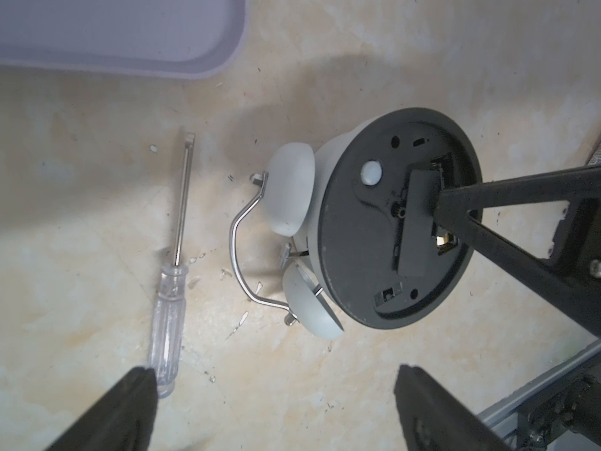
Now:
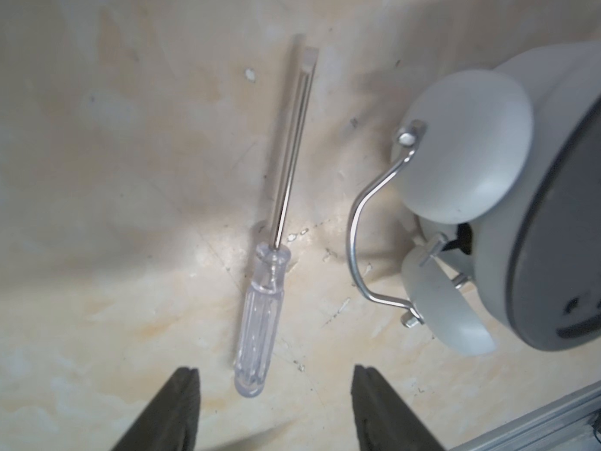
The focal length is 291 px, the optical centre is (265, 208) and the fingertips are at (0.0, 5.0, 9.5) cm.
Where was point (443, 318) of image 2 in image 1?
[305, 311]
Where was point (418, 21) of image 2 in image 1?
[264, 117]
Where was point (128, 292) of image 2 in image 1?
[59, 304]
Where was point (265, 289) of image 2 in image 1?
[169, 297]
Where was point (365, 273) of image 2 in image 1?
[256, 288]
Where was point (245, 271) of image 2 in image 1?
[156, 287]
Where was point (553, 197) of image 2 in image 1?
[329, 209]
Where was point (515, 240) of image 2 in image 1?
[318, 239]
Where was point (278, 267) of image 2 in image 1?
[178, 278]
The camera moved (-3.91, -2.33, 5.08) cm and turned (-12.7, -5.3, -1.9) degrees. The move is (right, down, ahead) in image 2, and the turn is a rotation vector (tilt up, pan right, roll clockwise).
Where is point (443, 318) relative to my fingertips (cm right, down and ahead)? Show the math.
In image 1: (305, 311)
Lens distortion: small
Corrected for the turn = (305, 311) rotated by (12.7, 5.3, 1.9) degrees = (328, 245)
Disparity in x = 328 - 443 = -115 px
Pixels from centre = 328 - 265 = 63 px
Depth = (focal length · move right - pixels from centre · move ahead) / disparity = (291 · (-3.91) - 63 · 5.08) / (-115) = (-1137.81 - 320.04) / (-115) = -1457.85 / (-115) = 12.7 cm
Right of the camera ≈ 7.8 cm
Down from the camera ≈ 4.5 cm
From the fingertips = (right, down, depth) - fingertips = (7.8, 4.5, 12.7) - (0.0, 5.0, 9.5) = (7.8, -0.5, 3.2) cm
Between the fingers? no
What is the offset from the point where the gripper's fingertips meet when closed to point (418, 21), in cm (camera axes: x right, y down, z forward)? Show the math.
In image 1: (264, 117)
Lens distortion: small
Corrected for the turn = (264, 117) rotated by (12.7, 5.3, 1.9) degrees = (297, 39)
Disparity in x = 297 - 418 = -121 px
Pixels from centre = 297 - 265 = 32 px
Depth = (focal length · move right - pixels from centre · move ahead) / disparity = (291 · (-3.91) - 32 · 5.08) / (-121) = (-1137.81 - 162.56) / (-121) = -1300.37 / (-121) = 10.7 cm
Right of the camera ≈ 5.6 cm
Down from the camera ≈ -6.5 cm
From the fingertips = (right, down, depth) - fingertips = (5.6, -6.5, 10.7) - (0.0, 5.0, 9.5) = (5.6, -11.5, 1.2) cm
Between the fingers? no
